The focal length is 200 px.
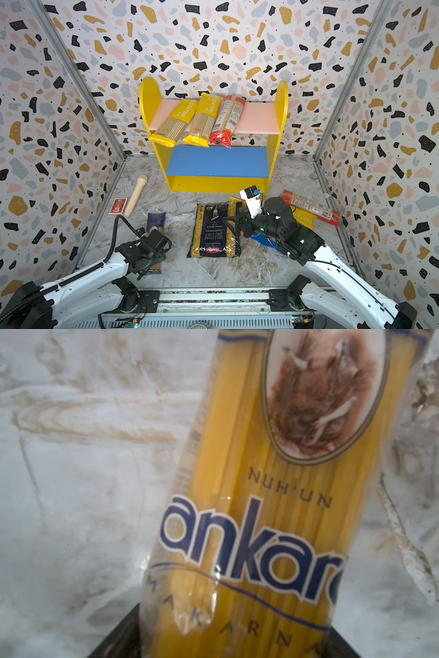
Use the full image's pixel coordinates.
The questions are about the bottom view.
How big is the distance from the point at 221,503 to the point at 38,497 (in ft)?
0.30

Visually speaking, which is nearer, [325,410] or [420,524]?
[325,410]

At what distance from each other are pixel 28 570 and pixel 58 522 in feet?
0.08

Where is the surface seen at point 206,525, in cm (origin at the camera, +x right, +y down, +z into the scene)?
(-0.4, 0.9, 6.1)

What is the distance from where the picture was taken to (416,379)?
9.2 cm

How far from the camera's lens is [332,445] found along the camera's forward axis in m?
0.06

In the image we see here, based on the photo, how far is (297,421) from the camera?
6.3 cm

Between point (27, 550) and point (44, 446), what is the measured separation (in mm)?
46

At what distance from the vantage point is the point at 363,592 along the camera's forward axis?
0.09m

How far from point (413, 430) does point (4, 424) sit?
188mm

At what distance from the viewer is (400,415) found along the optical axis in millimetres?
92

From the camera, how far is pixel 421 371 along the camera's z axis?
9.2cm

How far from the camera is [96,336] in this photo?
9.4 centimetres

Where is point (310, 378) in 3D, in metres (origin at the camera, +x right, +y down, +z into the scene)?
(0.028, -0.033, 0.062)

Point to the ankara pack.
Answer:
(267, 530)

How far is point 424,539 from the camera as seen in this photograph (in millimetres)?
92

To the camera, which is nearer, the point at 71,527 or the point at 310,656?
the point at 310,656
